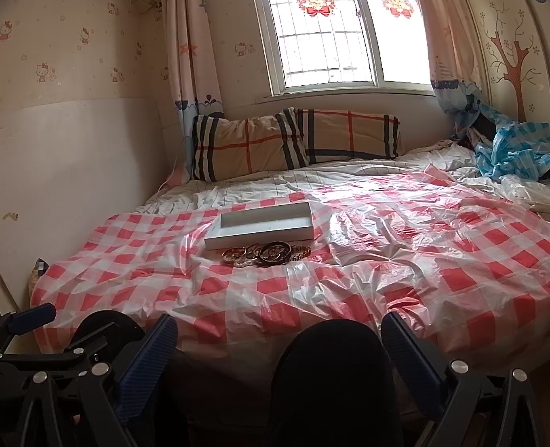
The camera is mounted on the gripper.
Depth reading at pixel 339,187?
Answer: 95 centimeters.
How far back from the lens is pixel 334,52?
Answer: 140 centimeters.
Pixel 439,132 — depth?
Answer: 129 centimeters.
